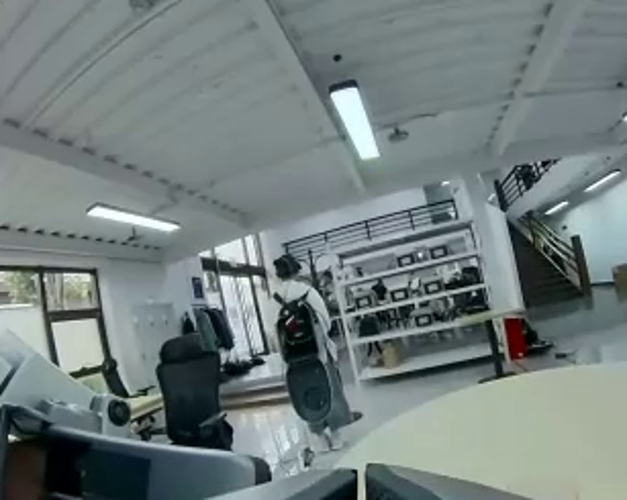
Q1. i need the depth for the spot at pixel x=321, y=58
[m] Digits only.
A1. 2.543

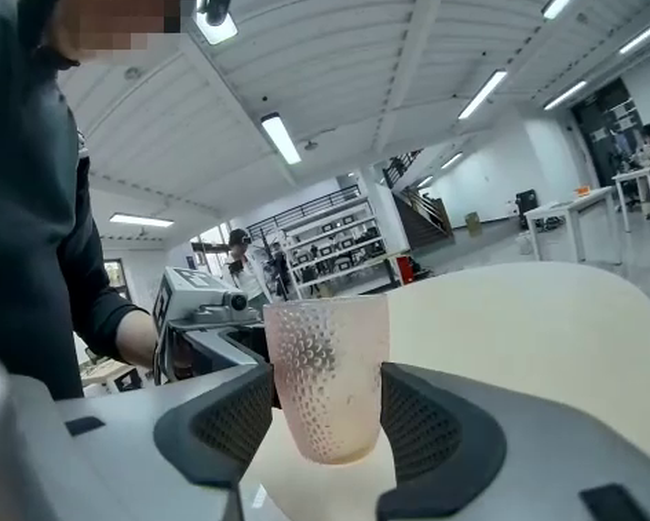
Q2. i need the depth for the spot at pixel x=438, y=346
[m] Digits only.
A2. 0.455

